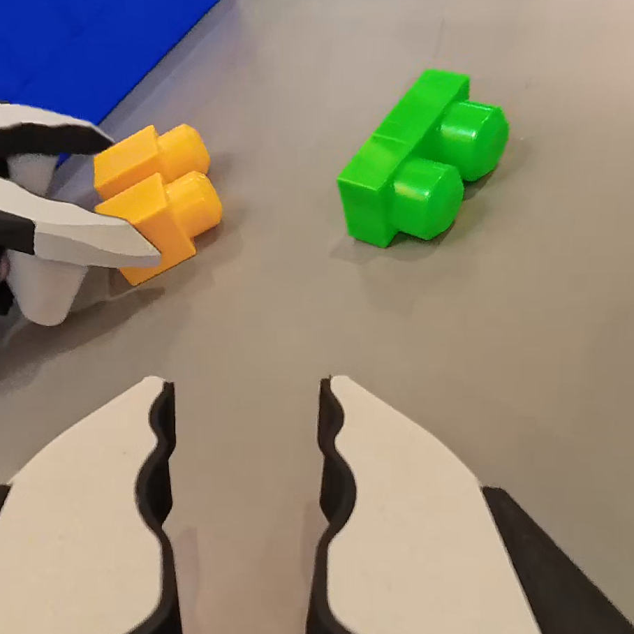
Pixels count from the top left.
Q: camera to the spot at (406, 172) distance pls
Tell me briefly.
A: Estimated at 23.0 centimetres.
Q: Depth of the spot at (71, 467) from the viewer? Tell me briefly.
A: Close to 8.8 centimetres.
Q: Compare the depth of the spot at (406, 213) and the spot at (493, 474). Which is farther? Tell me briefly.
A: The spot at (406, 213) sits farther back.
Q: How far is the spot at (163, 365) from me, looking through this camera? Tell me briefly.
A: 24.7 centimetres, roughly.
